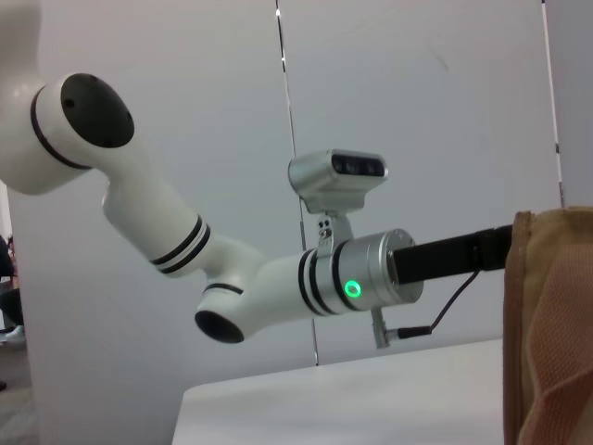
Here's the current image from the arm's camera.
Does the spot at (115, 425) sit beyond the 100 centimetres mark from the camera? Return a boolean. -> False
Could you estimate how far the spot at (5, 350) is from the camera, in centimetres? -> It's 427.1 centimetres away.
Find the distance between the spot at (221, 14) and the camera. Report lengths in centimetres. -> I'd say 81.3 centimetres.
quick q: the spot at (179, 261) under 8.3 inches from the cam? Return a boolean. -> False
